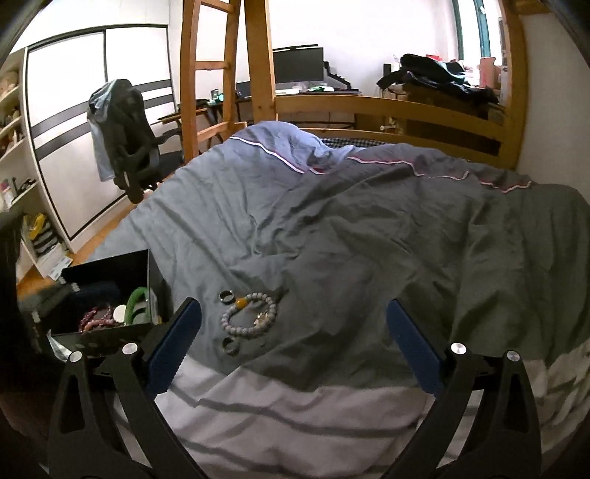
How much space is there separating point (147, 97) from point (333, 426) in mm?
2787

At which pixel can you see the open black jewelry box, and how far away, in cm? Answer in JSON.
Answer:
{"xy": [107, 273], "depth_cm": 24.8}

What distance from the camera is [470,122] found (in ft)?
1.994

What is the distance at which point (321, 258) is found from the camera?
30.4 cm

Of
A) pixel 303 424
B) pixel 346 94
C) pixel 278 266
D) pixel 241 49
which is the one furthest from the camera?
pixel 241 49

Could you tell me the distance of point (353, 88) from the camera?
5.341ft

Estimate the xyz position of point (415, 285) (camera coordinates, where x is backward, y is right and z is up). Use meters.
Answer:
(-0.233, 0.139, -0.054)

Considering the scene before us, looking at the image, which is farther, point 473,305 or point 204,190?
point 204,190

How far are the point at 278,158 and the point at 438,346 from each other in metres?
0.552

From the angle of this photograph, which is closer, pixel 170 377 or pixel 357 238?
pixel 170 377

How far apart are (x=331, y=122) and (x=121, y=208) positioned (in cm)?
212.8

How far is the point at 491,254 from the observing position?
22.5 cm

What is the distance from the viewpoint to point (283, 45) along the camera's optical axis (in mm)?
1513

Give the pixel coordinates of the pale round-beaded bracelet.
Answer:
[250, 315]

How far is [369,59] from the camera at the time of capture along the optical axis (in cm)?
140.9

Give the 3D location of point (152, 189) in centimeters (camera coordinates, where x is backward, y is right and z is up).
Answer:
(-140.8, -104.0, 35.9)

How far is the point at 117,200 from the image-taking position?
1.684 meters

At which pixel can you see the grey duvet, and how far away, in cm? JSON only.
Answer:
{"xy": [369, 240], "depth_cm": 31.9}

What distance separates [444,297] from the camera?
9.40 inches

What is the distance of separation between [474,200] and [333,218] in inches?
11.11
